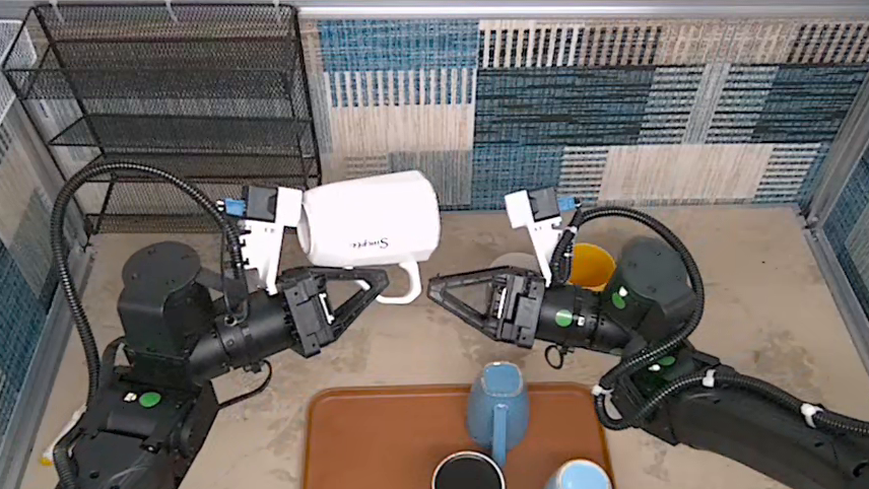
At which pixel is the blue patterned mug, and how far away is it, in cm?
(499, 412), 91.1 cm
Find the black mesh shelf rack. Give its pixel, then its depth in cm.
(89, 78), 106.7 cm
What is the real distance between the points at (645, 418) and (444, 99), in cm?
61.3
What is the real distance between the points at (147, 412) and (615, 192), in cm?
90.5
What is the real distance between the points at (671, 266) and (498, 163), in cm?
60.0
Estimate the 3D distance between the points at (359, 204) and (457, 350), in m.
0.443
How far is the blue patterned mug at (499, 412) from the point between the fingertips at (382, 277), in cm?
29.2
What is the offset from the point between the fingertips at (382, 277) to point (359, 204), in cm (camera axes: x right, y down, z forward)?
-1.8, -6.4, -2.6
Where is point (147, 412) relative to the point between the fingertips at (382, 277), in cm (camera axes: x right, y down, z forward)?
-16.6, 10.1, -13.5
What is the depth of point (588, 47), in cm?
105.5
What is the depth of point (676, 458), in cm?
96.3
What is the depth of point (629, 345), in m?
0.668
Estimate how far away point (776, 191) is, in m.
1.256
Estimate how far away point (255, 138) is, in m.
1.158
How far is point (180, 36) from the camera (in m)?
1.020
